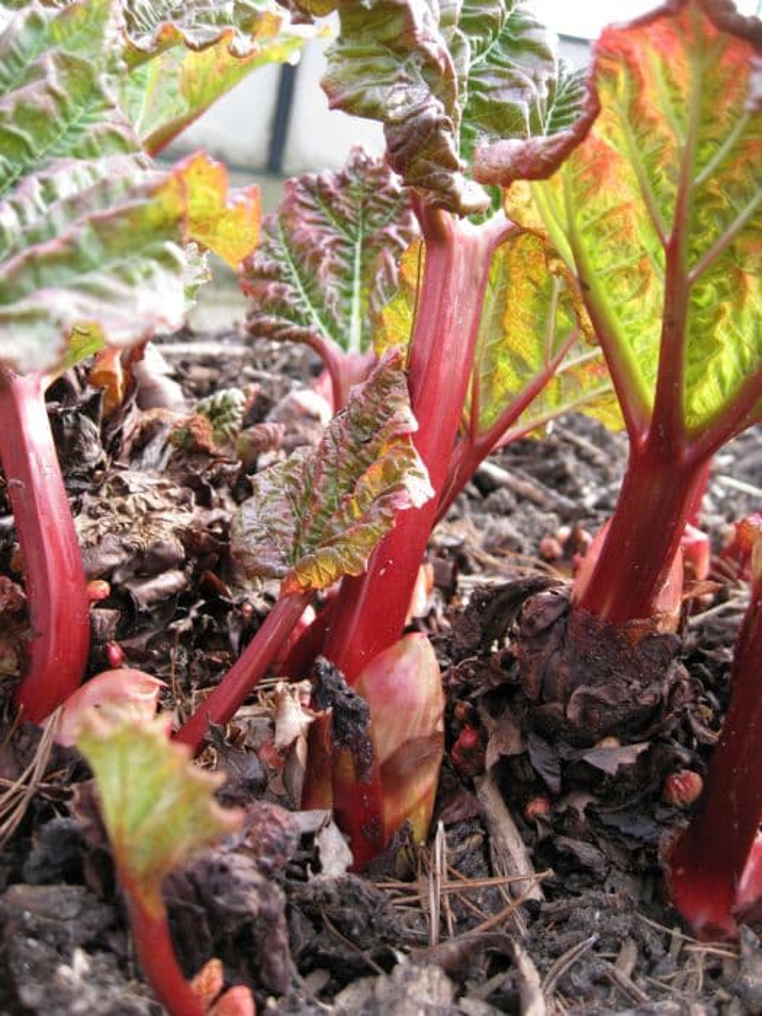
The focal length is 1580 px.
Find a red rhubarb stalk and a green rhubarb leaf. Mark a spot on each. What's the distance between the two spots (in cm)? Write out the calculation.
Red rhubarb stalk: pixel (434, 427), depth ≈ 46.8 cm
Green rhubarb leaf: pixel (336, 491), depth ≈ 44.9 cm
Gap across the image ≈ 3.5 cm
Depth gap = 46.8 - 44.9 = 1.9 cm
Total distance = √(gap across the image² + depth gap²) = √(3.5² + 1.9²) = 4.0 cm
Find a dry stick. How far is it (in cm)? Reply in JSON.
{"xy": [507, 841], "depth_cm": 47.0}
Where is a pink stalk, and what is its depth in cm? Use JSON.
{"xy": [658, 447], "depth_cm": 44.6}
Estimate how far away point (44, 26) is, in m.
0.419
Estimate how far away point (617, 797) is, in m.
0.470
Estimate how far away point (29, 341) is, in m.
0.364
